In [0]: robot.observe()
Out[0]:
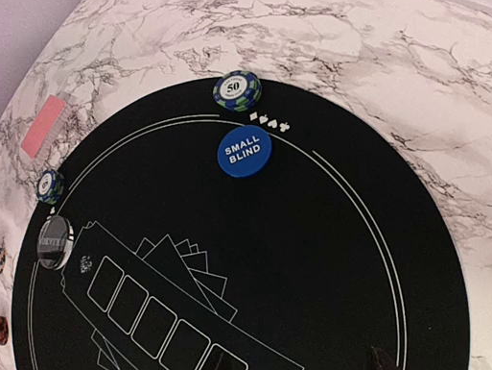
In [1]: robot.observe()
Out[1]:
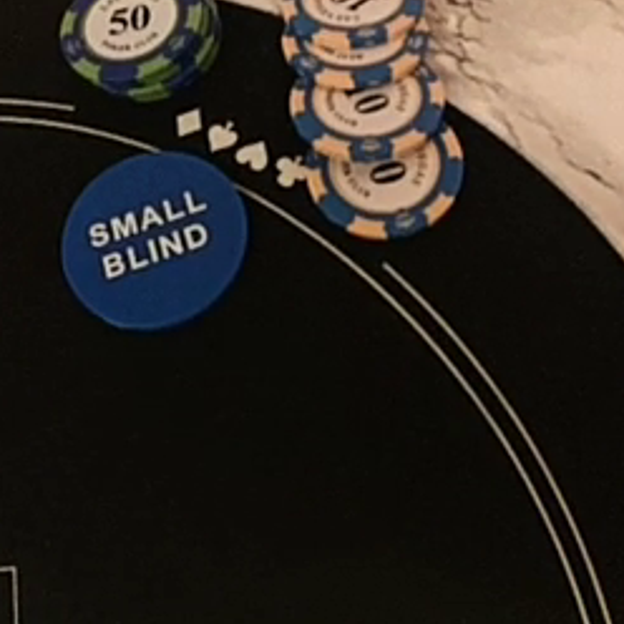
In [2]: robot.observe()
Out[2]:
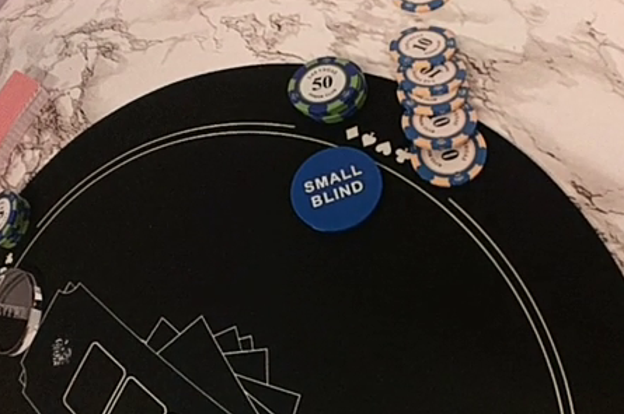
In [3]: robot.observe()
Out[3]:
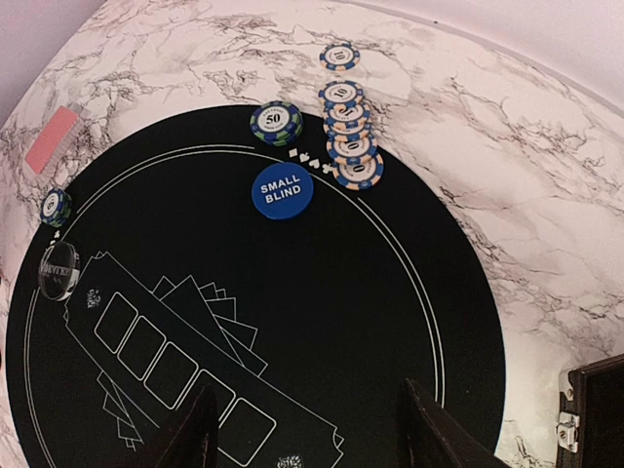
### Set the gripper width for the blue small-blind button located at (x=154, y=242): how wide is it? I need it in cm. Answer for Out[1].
~4.9 centimeters

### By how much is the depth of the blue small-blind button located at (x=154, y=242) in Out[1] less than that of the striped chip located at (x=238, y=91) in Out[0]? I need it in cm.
6.5 centimeters

